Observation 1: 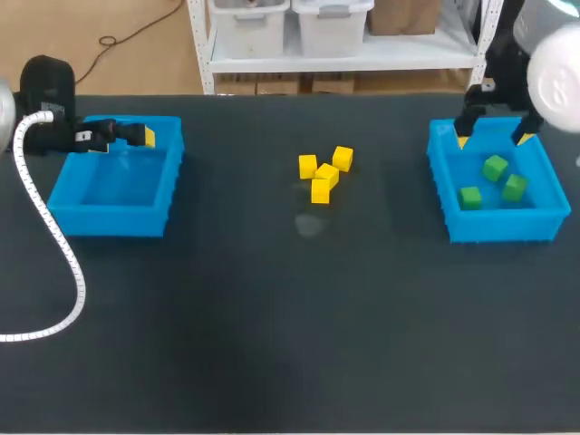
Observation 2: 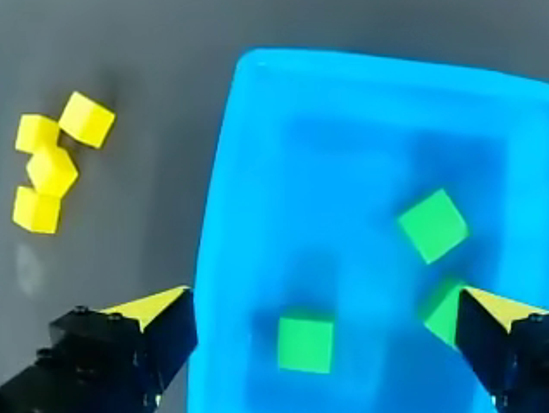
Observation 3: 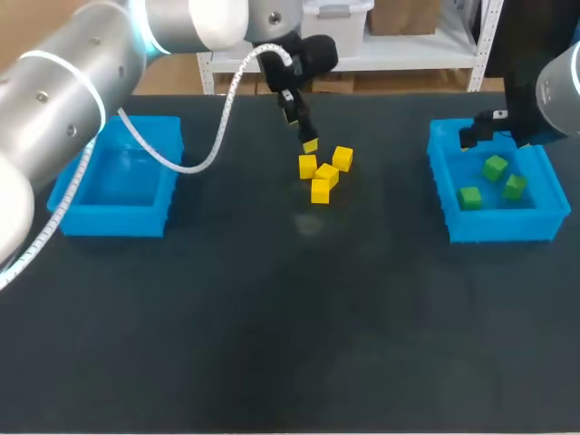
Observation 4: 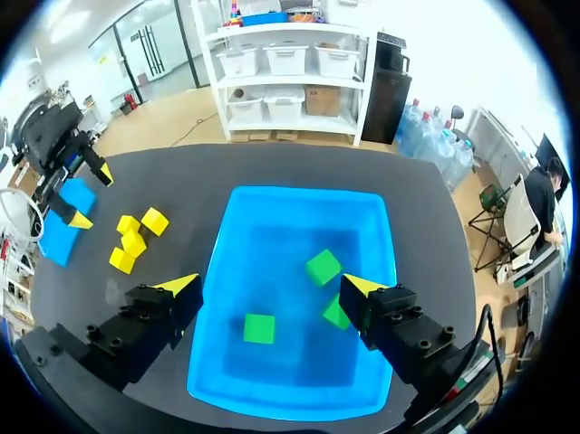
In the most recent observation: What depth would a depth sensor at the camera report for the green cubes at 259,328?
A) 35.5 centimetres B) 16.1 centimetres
B
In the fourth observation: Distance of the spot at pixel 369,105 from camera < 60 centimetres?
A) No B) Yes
A
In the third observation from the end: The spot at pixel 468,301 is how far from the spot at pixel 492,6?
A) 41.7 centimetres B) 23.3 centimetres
B
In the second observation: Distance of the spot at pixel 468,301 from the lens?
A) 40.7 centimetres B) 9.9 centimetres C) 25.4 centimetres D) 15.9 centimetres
B
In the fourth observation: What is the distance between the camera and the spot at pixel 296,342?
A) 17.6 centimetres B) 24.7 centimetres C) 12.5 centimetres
A
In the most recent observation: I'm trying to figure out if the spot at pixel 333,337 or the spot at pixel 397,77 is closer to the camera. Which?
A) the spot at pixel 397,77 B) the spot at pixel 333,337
B
